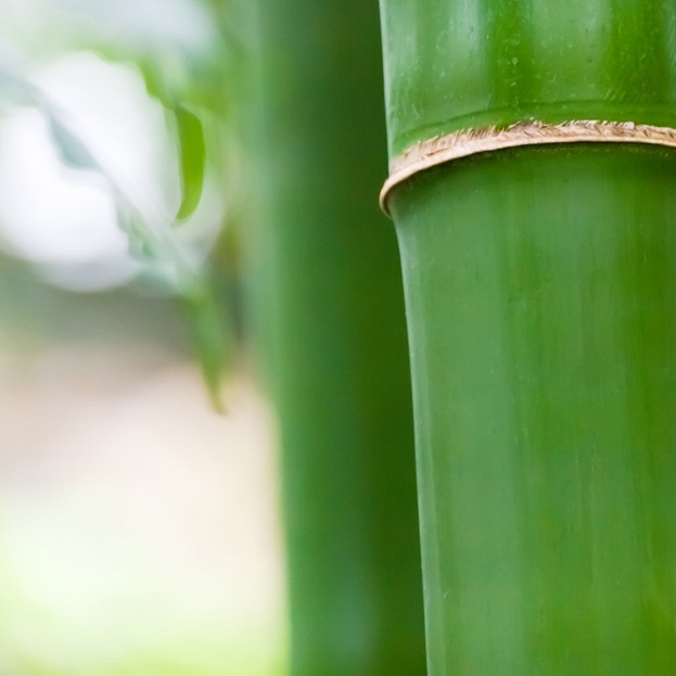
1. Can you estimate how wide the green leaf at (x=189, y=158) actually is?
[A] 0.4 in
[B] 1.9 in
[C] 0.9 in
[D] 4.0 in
A
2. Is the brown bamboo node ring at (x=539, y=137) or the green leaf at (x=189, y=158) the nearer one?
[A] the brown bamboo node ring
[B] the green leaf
A
